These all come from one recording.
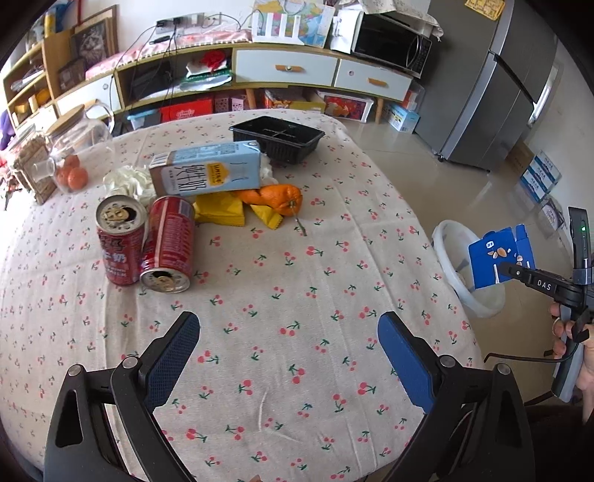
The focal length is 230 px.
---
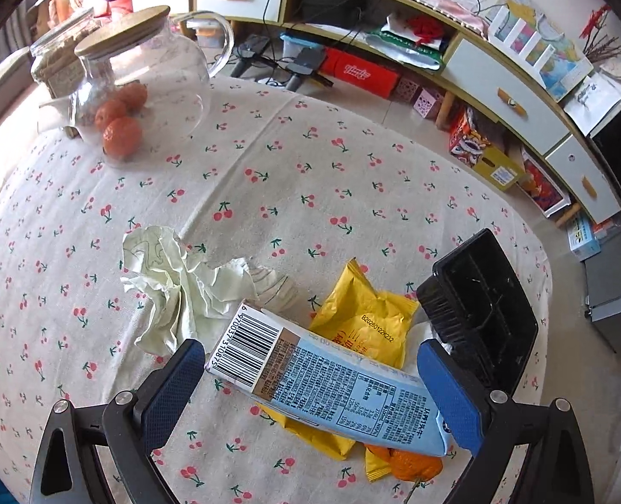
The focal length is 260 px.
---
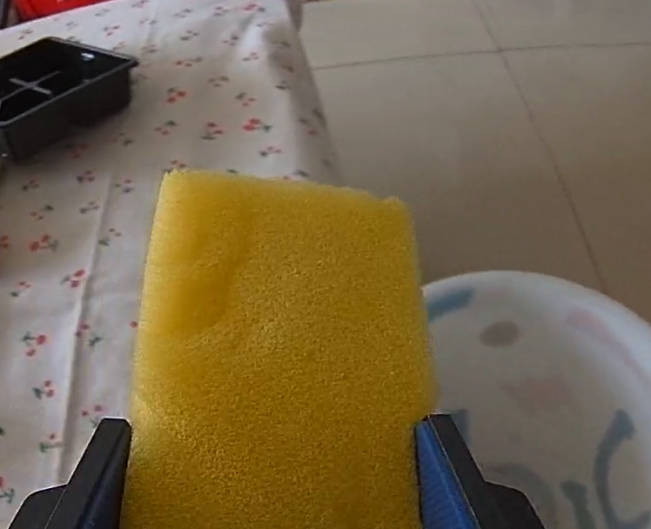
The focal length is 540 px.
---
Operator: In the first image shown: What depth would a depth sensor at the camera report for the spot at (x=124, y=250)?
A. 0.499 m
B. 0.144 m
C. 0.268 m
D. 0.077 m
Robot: B. 0.144 m
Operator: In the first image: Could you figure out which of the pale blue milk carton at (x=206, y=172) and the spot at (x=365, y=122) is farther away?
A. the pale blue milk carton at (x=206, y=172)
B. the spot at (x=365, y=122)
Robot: B. the spot at (x=365, y=122)
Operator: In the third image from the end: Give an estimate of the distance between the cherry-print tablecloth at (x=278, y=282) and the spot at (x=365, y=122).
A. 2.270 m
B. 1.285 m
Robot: B. 1.285 m
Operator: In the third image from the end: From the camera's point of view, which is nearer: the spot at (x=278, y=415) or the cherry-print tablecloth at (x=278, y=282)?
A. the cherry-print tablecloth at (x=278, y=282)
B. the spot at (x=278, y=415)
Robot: B. the spot at (x=278, y=415)
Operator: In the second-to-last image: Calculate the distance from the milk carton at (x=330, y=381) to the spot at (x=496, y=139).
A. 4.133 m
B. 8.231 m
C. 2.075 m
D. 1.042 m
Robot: D. 1.042 m
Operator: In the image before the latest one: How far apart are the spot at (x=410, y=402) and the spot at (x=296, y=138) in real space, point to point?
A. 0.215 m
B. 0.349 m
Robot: A. 0.215 m
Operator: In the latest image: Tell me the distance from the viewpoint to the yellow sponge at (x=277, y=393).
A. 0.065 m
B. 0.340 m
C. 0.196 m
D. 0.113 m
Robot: D. 0.113 m
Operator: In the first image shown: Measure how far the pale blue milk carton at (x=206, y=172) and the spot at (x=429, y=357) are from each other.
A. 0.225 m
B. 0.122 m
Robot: A. 0.225 m
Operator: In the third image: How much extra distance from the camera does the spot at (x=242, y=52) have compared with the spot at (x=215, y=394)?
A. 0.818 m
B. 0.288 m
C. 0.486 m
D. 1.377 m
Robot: B. 0.288 m
